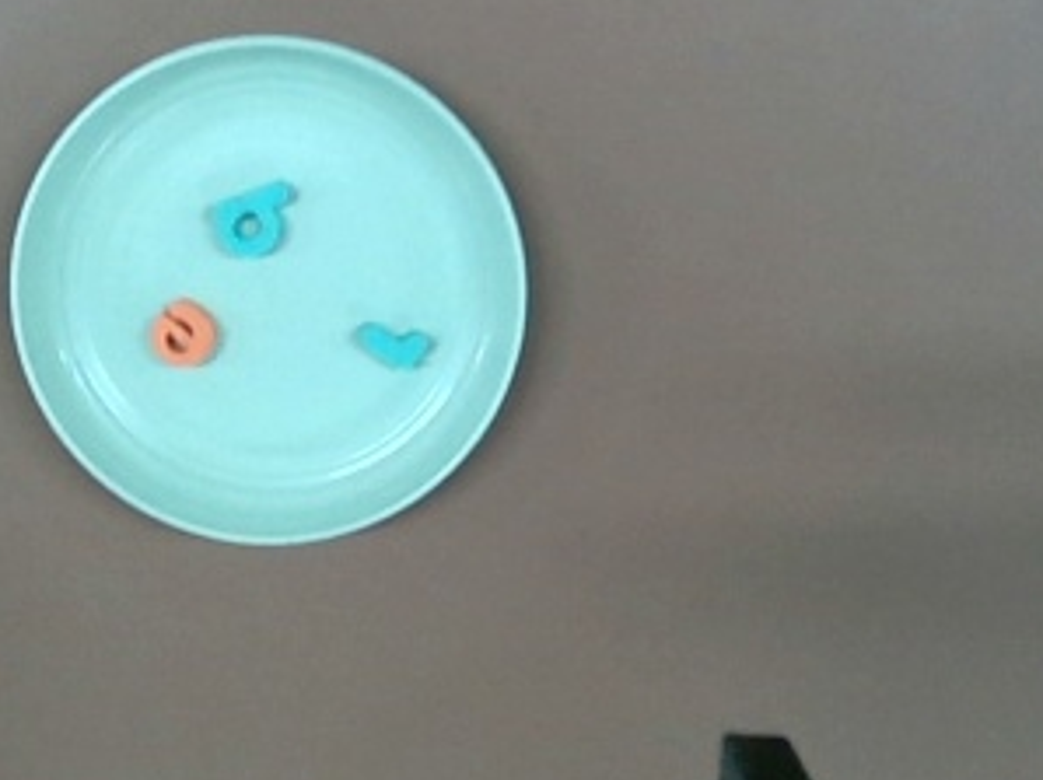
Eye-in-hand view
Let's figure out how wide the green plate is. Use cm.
19.8
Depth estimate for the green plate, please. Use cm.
55.1
